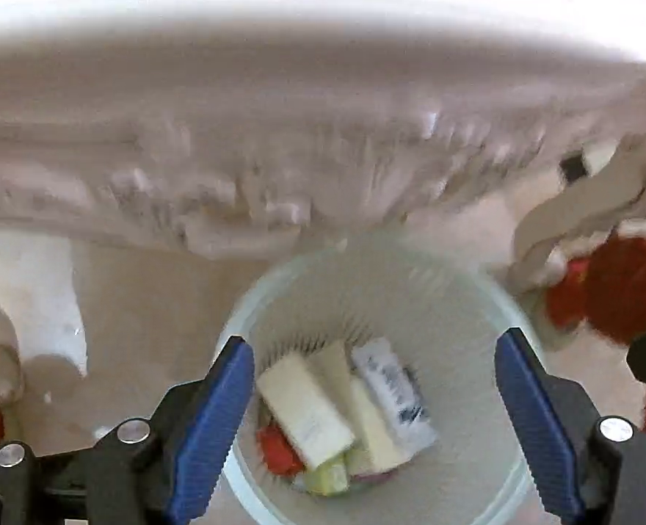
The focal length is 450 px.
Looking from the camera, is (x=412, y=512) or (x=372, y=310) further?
(x=372, y=310)

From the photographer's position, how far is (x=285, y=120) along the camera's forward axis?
170 millimetres

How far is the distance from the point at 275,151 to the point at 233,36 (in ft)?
0.319

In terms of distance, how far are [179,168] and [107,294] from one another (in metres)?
0.386

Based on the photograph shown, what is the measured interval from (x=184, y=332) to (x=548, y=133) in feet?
1.422

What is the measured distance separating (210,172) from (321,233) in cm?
8.9

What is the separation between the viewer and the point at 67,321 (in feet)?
1.584

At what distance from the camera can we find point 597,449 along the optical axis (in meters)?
0.064

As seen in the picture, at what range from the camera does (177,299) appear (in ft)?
1.719

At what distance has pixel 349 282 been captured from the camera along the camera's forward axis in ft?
1.224

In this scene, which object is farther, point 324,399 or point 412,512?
point 324,399

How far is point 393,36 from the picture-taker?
0.329 ft

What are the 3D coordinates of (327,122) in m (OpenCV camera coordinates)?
(0.001, -0.056, 0.176)

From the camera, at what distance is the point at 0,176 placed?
165 millimetres

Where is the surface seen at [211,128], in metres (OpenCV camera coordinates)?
(-0.044, -0.051, 0.166)

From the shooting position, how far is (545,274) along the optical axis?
0.571m

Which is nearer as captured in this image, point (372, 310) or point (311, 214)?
point (311, 214)

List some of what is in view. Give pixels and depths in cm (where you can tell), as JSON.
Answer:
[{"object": "carved white table", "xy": [227, 139], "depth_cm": 17.5}, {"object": "trash", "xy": [345, 418]}, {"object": "bin", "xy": [492, 521], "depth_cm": 26.6}]
